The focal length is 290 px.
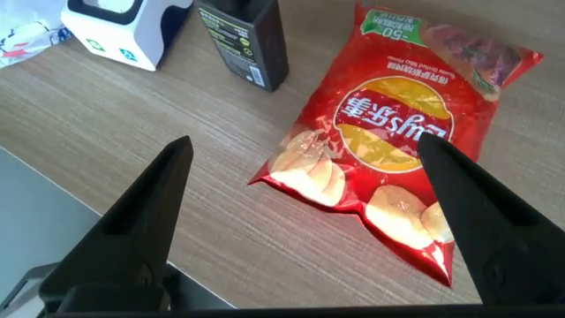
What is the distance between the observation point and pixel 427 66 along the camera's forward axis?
22.4cm

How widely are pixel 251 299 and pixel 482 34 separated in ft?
1.150

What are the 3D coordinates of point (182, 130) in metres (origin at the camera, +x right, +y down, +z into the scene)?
(-0.105, -0.029, 0.307)

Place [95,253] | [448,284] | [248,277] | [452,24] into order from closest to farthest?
1. [95,253]
2. [448,284]
3. [248,277]
4. [452,24]

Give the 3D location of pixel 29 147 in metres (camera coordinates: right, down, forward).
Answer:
(-0.285, -0.012, 0.324)

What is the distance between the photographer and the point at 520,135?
0.266 metres

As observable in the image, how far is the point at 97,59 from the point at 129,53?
70 millimetres

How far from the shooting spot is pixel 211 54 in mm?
330

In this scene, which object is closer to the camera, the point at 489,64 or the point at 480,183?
the point at 480,183

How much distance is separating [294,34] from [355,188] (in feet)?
0.660

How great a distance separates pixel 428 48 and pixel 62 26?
375 mm

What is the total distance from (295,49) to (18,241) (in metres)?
1.330

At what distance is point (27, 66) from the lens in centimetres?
35.6

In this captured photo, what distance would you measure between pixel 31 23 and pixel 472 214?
1.342 feet

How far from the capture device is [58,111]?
333 mm

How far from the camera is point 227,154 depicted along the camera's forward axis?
0.961ft

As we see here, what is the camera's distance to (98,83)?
0.337 m

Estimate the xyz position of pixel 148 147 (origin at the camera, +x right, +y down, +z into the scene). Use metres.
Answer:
(-0.141, -0.010, 0.306)

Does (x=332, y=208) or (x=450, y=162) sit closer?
(x=450, y=162)

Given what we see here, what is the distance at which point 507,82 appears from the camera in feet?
0.762

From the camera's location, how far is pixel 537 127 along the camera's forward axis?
26.6 centimetres

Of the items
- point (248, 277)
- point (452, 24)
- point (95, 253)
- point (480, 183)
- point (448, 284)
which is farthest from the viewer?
point (452, 24)

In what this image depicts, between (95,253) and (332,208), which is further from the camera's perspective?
(332,208)
